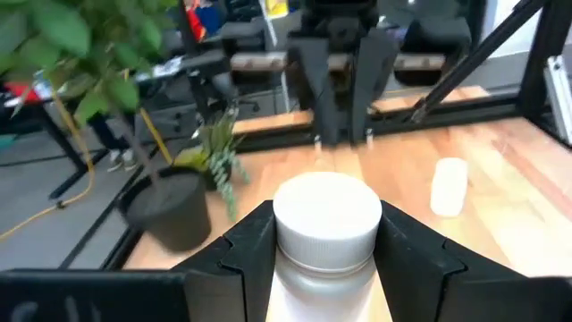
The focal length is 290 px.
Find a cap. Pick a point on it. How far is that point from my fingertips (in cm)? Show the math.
Where the fingertips would meet: at (315, 214), depth ≈ 11.0 cm
Cap: at (326, 204), depth ≈ 9.4 cm
Ahead = object depth − fingertip depth = 9.4 − 11.0 = -1.6 cm
Right of the fingertips ≈ 0.2 cm
Down from the fingertips ≈ -0.6 cm
Distance = √(ahead² + right² + down²) = √((-1.6)² + 0.2² + (-0.6)²) = 1.7 cm
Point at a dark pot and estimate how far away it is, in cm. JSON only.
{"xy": [172, 215], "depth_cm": 37.5}
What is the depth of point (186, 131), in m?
2.69
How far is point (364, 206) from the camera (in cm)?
9.2
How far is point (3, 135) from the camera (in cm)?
337.3
